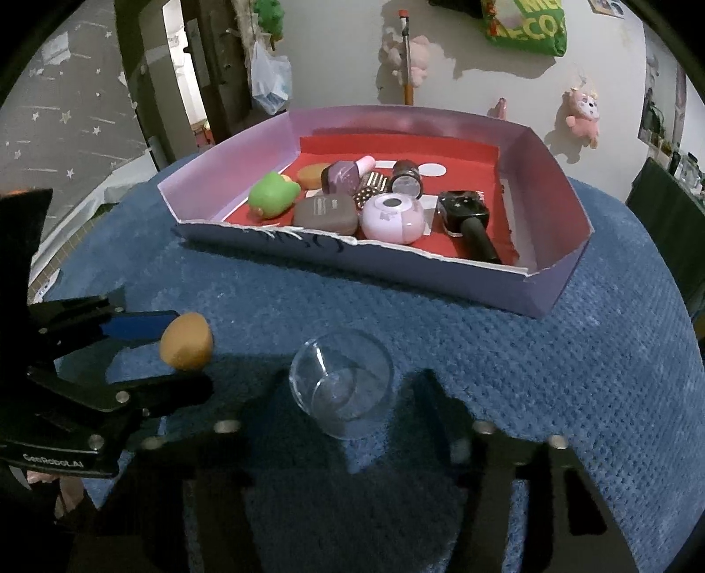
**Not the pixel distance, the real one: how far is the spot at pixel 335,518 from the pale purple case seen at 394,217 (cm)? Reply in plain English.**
Measured in 3D, the distance from the spot at pixel 335,518 to the pale purple case seen at 394,217 is 17.3 cm.

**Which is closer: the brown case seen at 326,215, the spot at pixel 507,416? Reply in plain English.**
Comparing the brown case seen at 326,215 with the spot at pixel 507,416, the nearer to the camera is the spot at pixel 507,416.

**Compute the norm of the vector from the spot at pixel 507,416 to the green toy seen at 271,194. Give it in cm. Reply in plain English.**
distance from the spot at pixel 507,416 to the green toy seen at 271,194 is roughly 22.7 cm

